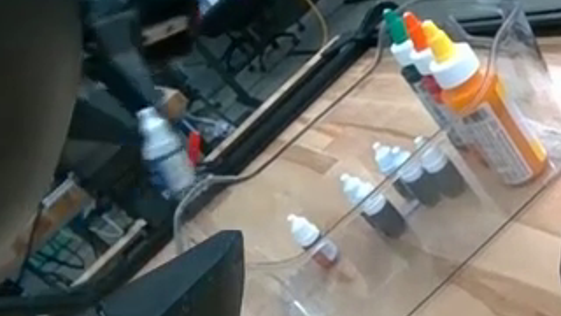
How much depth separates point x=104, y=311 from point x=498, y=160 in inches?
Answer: 10.7 in
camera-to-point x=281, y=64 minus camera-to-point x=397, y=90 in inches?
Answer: 175.2 in
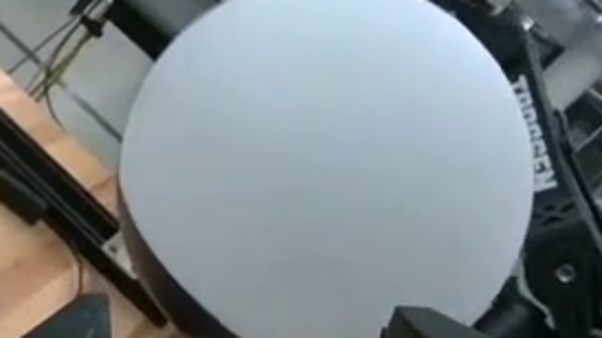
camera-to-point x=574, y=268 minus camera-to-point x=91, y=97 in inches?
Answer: -94.9 in
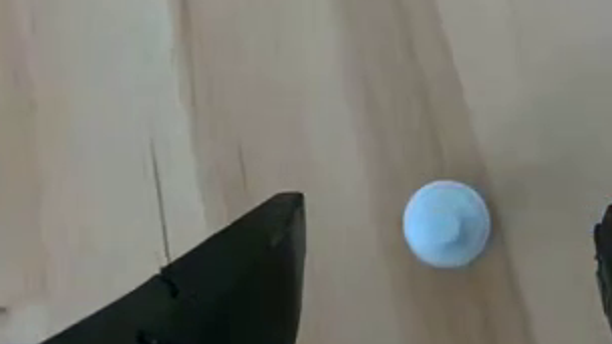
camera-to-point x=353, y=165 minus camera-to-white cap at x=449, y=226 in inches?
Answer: 1.5 in
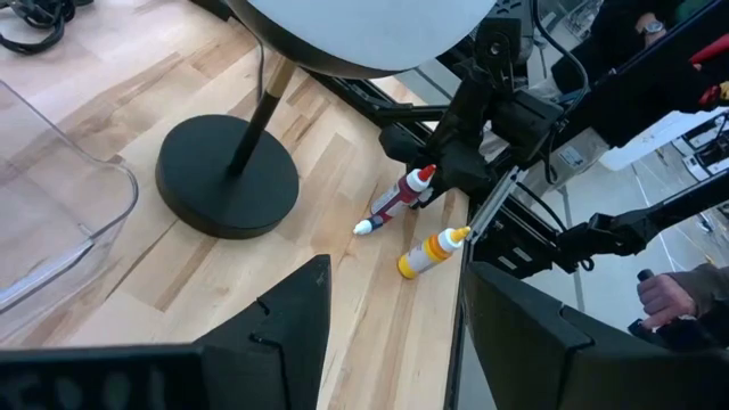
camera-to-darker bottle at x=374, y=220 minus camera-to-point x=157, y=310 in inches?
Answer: 7.0 in
